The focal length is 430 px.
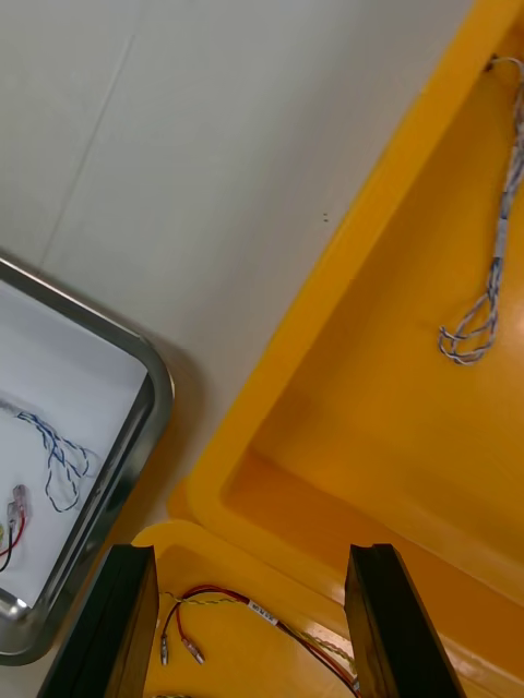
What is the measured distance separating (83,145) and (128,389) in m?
0.147

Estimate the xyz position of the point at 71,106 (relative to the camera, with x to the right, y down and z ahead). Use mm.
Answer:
(-103, -139, 243)

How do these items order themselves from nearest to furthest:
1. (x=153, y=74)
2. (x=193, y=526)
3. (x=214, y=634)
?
(x=193, y=526), (x=153, y=74), (x=214, y=634)

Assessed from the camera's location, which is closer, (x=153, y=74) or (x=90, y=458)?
(x=153, y=74)

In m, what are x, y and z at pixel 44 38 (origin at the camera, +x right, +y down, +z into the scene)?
(-0.116, -0.173, 0.237)

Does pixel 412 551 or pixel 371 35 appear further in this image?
pixel 412 551

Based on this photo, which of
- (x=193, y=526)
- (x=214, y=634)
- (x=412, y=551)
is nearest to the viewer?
(x=193, y=526)

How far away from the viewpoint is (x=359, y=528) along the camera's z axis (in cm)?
25.9

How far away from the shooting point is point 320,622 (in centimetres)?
21.8

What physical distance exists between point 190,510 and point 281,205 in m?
0.170

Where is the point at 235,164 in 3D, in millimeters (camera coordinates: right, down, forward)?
(-10, -104, 241)

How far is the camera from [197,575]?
294mm

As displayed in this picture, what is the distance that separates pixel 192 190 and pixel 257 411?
0.134 meters

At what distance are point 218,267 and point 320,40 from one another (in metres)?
0.130

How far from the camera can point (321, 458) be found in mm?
269

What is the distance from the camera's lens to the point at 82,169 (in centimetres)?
25.0

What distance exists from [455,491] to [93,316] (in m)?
0.244

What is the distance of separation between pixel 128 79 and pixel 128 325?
5.47 inches

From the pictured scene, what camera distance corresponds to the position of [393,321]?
247 millimetres

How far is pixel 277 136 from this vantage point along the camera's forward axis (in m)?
0.236

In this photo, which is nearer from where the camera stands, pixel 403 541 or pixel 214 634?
pixel 403 541

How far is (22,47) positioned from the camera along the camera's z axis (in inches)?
9.43

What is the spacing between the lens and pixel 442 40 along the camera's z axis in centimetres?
21.8
